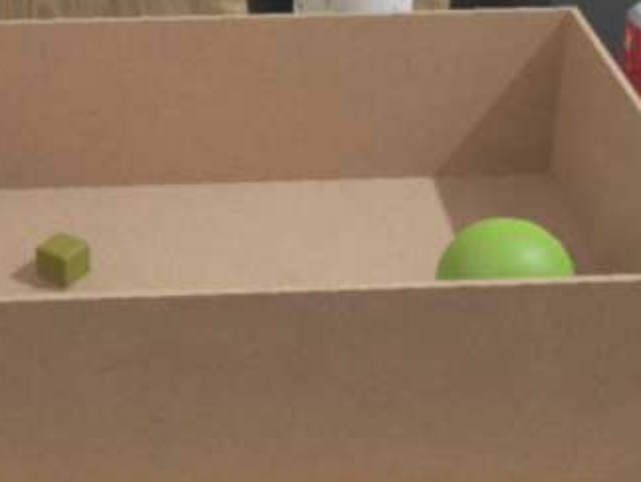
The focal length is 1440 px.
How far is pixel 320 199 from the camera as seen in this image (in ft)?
3.04

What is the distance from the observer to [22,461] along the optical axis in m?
0.66

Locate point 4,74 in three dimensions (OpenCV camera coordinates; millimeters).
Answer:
(-195, -103, 877)

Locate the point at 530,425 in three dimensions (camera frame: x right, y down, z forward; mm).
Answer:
(98, 86, 687)

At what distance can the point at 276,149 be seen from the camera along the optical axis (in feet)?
3.05

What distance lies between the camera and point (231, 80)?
89.8 cm

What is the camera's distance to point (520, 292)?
0.65 meters

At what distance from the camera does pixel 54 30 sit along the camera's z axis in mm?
865

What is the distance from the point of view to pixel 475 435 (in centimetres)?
68.6

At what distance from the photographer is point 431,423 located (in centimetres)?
67.9

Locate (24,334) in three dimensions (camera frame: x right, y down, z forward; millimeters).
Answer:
(-129, 41, 625)

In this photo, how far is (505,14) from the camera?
898 mm
